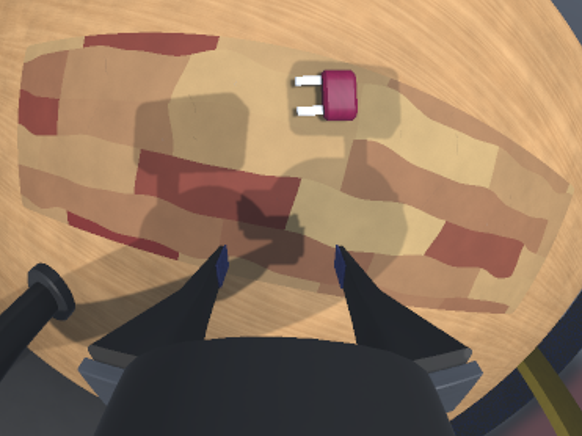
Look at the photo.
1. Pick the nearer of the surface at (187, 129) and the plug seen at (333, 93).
That's the plug seen at (333, 93).
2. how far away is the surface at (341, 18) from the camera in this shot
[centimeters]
Looks like 15.7 cm.
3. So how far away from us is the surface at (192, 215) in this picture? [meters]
Somewhere near 0.217 m.
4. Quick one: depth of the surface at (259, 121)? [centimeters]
It's roughly 18.9 cm from the lens.
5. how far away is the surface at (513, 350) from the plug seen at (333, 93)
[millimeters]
Estimated: 521 mm.
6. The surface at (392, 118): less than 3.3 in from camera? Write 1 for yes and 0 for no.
0
